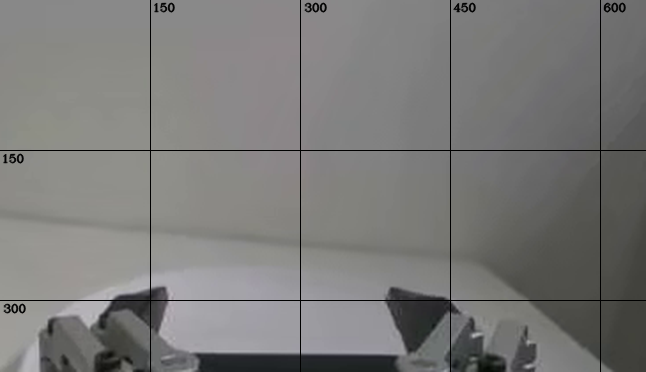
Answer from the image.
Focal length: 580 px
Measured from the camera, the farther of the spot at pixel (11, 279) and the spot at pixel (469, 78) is the spot at pixel (469, 78).
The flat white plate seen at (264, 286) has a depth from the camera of 50.3 cm.
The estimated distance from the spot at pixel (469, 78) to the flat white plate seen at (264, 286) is 36.1 cm.
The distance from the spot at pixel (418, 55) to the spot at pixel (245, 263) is 30.8 cm.
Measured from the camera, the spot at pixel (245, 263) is 62.1 cm away.
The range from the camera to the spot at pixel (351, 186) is 70.4 cm.
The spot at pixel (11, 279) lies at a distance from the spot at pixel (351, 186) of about 38.7 cm.
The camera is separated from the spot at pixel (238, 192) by 68.3 cm.
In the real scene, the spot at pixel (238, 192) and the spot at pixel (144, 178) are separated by 11.1 cm, point to point.
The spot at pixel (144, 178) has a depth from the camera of 66.0 cm.
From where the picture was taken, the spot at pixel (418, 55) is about 67.9 cm away.
